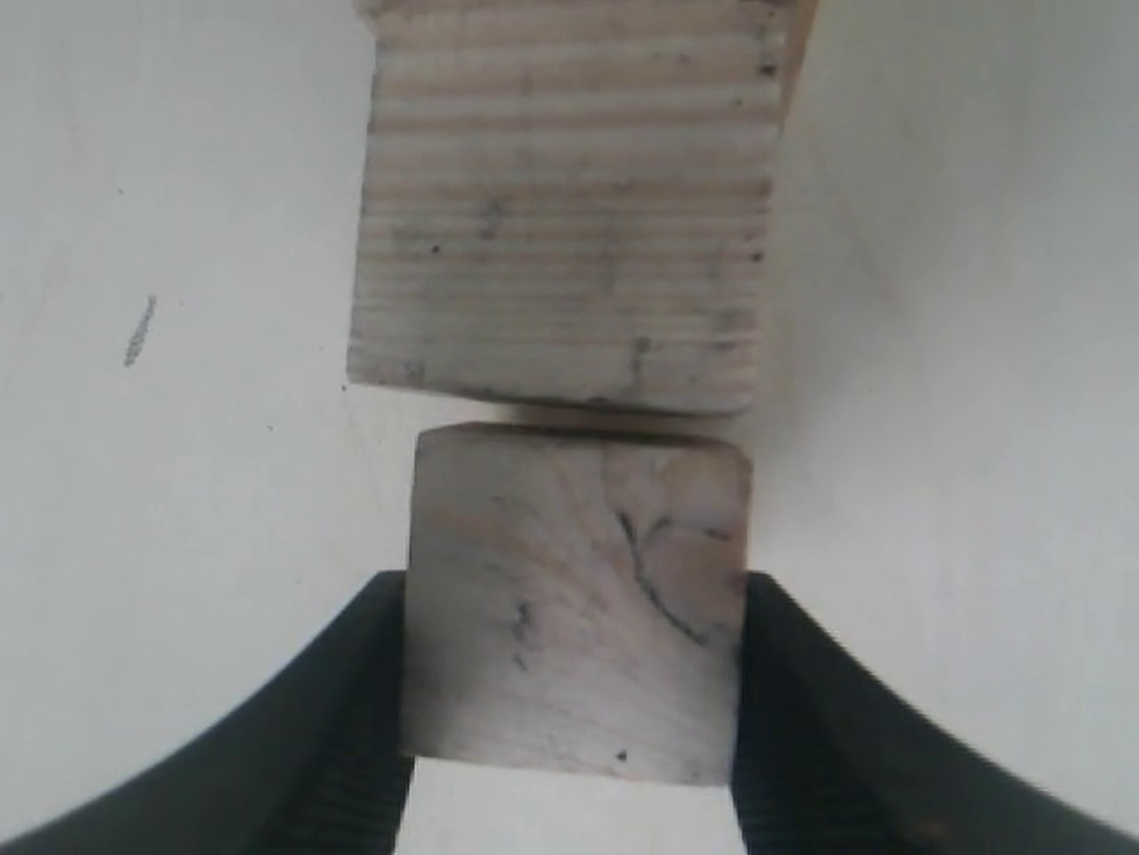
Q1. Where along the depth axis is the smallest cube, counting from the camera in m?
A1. 0.095 m

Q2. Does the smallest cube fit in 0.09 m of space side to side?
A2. Yes

